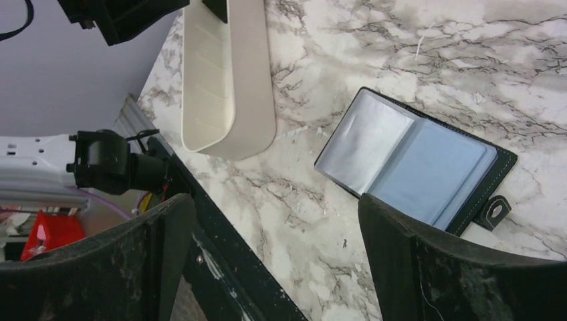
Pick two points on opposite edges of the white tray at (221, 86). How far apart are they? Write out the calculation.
Physical size ≈ 12.3 cm
Opposite edges: (182, 79), (270, 79)
Size in the image = 270 - 182 = 88 px
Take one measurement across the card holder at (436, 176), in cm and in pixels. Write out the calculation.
Physical size ≈ 15.7 cm
Opposite edges: (336, 130), (510, 208)
Size in the image = √((510 - 336)² + (208 - 130)²) = 191 px
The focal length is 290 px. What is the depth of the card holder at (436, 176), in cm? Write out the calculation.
Depth = focal length · physical size / size in the image = 290 · 15.7 / 191 = 23.8 cm
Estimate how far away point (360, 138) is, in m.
0.287
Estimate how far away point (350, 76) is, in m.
0.332
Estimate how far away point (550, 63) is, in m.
0.224
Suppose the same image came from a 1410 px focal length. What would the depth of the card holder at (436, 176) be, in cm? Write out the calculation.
Depth = focal length · physical size / size in the image = 1410 · 15.7 / 191 = 115.9 cm
